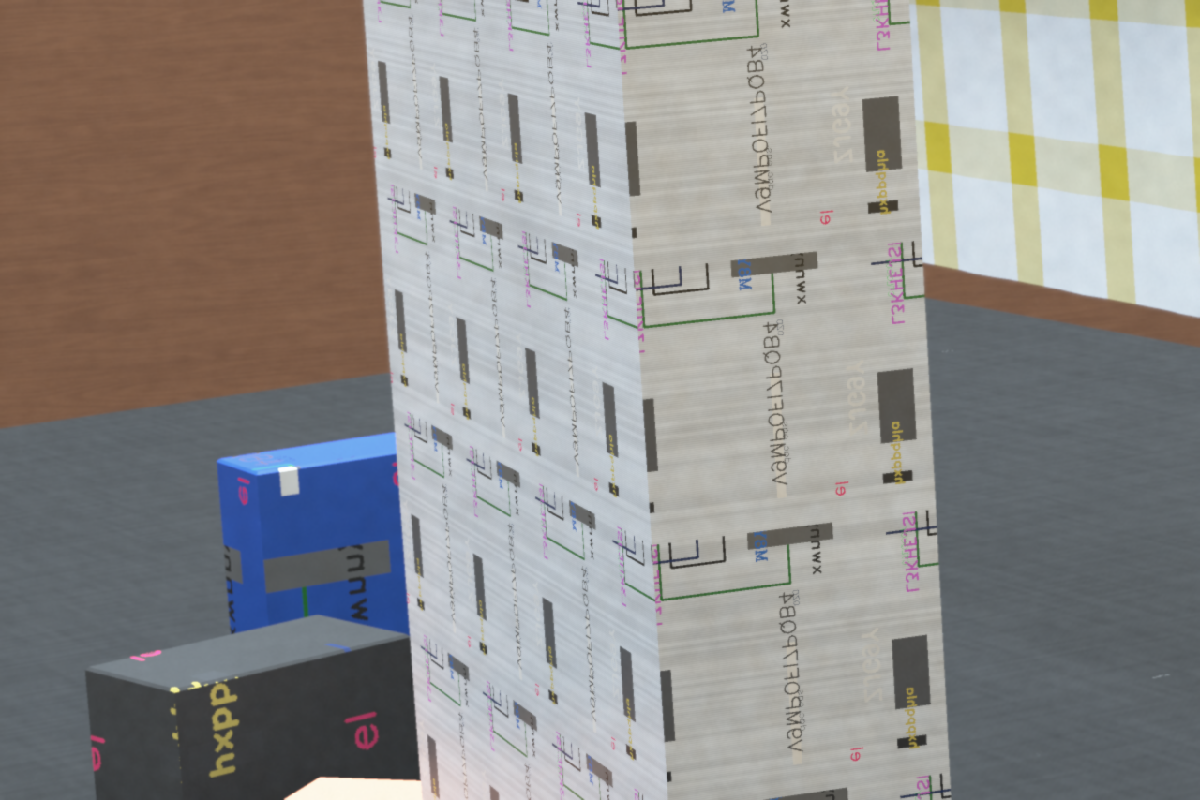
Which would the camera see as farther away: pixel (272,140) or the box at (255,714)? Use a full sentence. Between pixel (272,140) and the box at (255,714), the object deeper in the scene is pixel (272,140).
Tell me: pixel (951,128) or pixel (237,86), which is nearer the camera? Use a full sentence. In this photo, of pixel (951,128) and pixel (237,86), the one closer to the camera is pixel (951,128).
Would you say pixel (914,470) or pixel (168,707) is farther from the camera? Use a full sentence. Comparing how far pixel (914,470) and pixel (168,707) are from the camera, the farther is pixel (168,707).
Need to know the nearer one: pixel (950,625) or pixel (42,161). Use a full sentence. Pixel (950,625) and pixel (42,161) differ in depth, and the closer of them is pixel (950,625).
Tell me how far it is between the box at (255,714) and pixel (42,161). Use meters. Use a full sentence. In the real scene, the box at (255,714) and pixel (42,161) are separated by 3.01 m, point to point.
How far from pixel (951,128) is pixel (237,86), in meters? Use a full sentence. Going straight from pixel (237,86) to pixel (951,128) covers 2.92 m.
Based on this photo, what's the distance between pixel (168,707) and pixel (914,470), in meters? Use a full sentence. A string stretched from pixel (168,707) to pixel (914,470) would measure 0.34 m.
